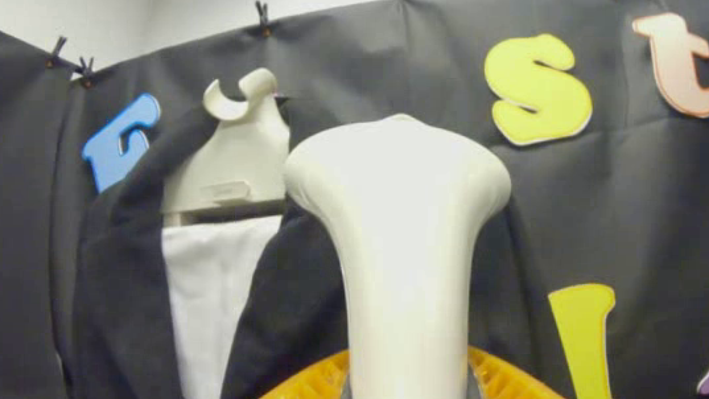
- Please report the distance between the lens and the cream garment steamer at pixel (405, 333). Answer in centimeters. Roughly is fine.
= 11
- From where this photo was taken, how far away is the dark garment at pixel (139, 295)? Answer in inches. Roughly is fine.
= 11
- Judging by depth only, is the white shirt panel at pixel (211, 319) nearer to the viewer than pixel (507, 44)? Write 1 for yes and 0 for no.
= 1
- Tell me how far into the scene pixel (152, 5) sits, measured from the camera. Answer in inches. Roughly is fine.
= 71
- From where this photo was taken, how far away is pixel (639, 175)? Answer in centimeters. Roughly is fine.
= 60
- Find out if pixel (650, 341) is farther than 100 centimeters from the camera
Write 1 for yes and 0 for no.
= 0
